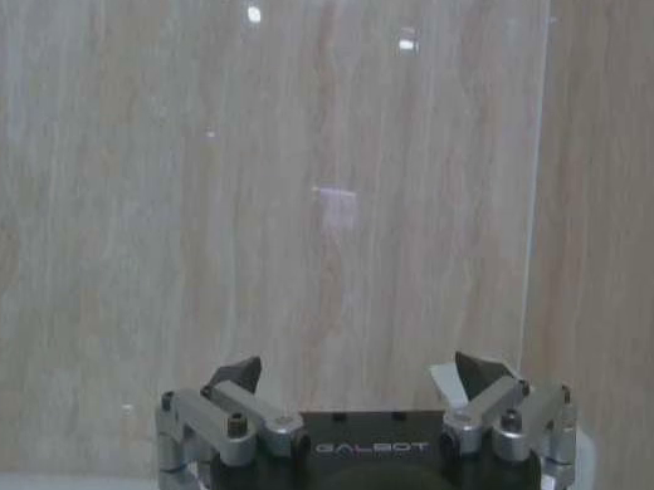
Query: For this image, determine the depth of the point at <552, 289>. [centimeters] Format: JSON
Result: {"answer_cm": 51.8}
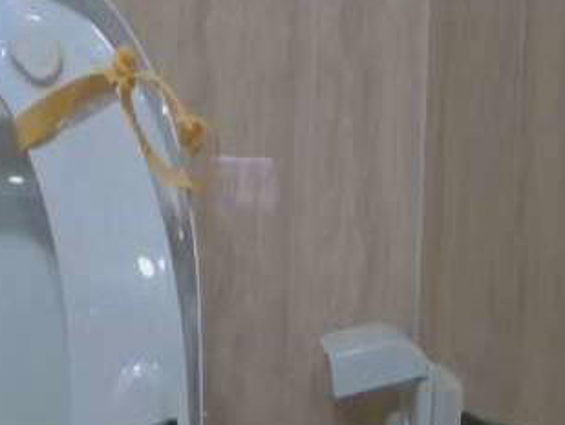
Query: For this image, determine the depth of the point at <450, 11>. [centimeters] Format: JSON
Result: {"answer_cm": 81.1}
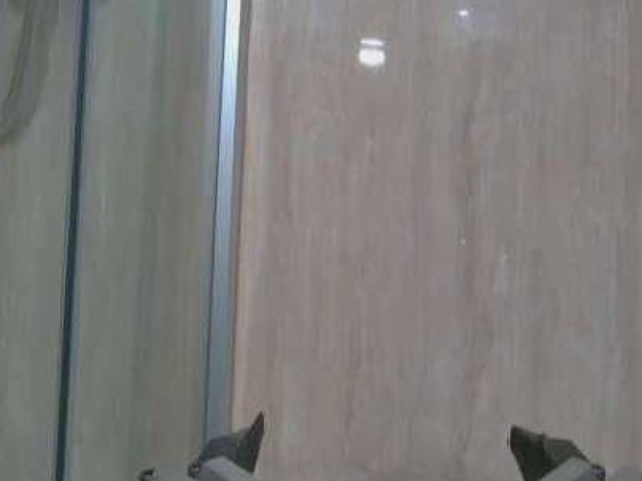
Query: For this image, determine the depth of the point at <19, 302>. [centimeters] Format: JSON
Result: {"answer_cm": 38.4}
